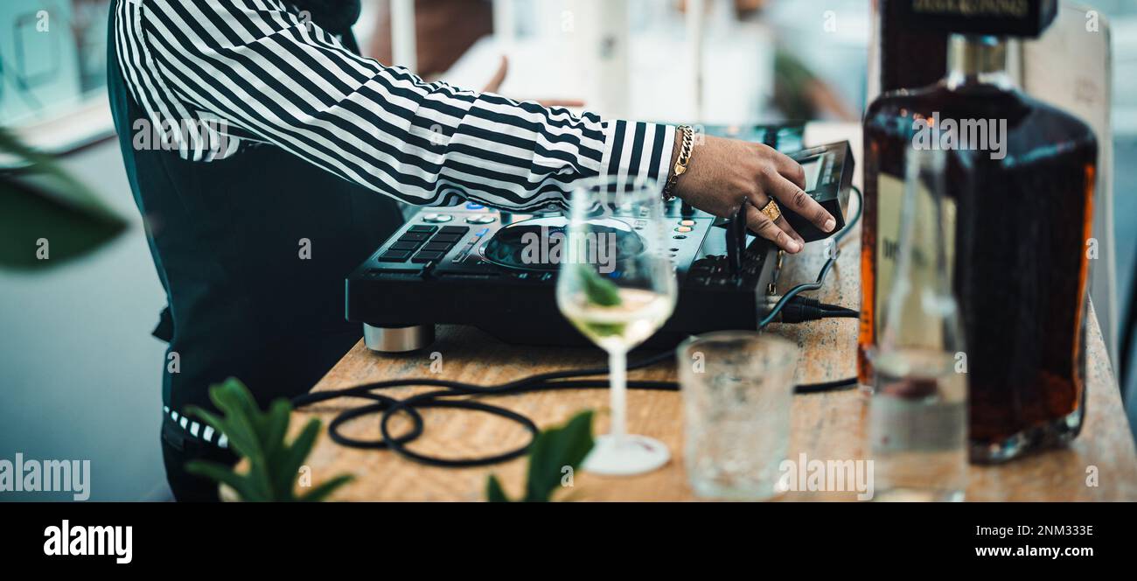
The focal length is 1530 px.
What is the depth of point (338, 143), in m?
1.27
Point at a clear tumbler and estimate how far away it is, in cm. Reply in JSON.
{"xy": [735, 412], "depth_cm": 98.3}
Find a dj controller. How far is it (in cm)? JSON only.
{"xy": [523, 289], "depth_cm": 121.8}
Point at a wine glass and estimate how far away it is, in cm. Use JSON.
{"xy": [618, 298], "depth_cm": 99.7}
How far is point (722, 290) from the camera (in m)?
1.18
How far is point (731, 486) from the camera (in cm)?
99.4
